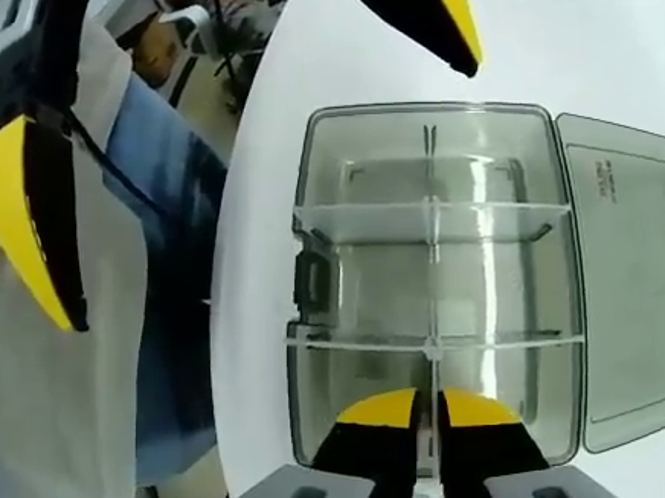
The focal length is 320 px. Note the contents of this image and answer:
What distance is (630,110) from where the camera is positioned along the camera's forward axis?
141mm

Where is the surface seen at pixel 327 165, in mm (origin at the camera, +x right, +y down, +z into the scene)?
(-4, -44, 168)

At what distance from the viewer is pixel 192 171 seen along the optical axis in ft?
0.888

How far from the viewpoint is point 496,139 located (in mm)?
145

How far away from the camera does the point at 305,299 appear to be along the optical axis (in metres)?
0.132

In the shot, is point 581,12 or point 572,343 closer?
point 572,343

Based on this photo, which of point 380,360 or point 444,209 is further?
point 380,360

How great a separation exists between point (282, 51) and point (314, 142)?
0.149 m

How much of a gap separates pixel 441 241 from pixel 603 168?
0.324 feet

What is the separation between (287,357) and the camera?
122mm

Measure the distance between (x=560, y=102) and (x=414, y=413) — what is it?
208 millimetres

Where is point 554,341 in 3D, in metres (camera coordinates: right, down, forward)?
(0.078, 0.035, 0.093)

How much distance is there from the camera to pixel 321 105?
20.7 centimetres

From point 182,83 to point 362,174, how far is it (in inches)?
60.34

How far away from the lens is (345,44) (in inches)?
8.61

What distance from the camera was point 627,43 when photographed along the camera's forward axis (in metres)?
0.151

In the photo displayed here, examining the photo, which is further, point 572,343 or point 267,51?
point 267,51

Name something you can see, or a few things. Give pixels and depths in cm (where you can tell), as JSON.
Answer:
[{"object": "clear divider", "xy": [430, 235]}, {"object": "white table", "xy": [620, 44], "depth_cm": 15.3}, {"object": "clear box", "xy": [430, 279]}]
